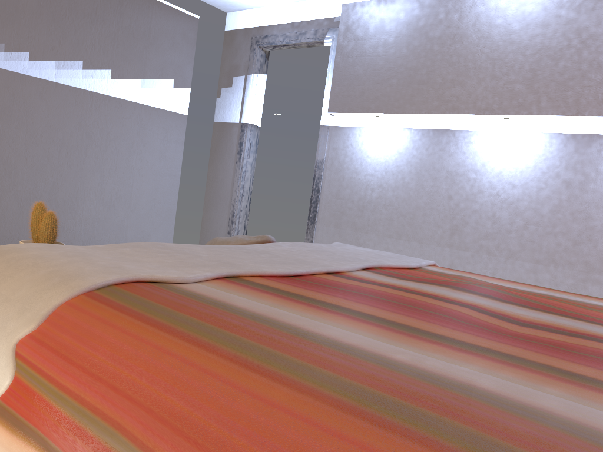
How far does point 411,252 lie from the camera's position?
383 centimetres

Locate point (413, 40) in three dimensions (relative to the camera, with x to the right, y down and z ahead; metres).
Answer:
(0.78, -1.29, 3.63)

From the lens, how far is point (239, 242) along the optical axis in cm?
218

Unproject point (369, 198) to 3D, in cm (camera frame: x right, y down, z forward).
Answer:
(53, -22, 406)

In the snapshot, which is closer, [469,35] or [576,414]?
[576,414]

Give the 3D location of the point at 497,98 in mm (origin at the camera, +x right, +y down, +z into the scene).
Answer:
(1226, -796, 3261)

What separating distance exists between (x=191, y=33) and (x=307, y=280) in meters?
4.02

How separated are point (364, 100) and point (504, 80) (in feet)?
3.30

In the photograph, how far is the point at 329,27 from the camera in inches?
171

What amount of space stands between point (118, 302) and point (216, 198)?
13.8ft

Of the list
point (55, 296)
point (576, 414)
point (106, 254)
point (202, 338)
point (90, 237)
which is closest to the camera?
point (576, 414)

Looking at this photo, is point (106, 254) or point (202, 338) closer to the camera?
point (202, 338)

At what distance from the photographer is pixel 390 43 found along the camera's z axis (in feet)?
12.3

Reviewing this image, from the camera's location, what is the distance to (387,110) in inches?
147

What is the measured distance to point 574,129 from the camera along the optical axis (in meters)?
3.19

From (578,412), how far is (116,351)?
686 mm

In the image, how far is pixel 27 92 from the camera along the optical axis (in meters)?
3.78

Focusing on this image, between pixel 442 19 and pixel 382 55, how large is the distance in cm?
48

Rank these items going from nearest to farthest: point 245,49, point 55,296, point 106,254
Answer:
1. point 55,296
2. point 106,254
3. point 245,49

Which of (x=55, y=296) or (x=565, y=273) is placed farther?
(x=565, y=273)

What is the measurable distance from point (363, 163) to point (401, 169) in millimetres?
340

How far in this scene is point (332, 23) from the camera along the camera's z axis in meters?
4.34

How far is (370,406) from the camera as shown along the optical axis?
65 cm
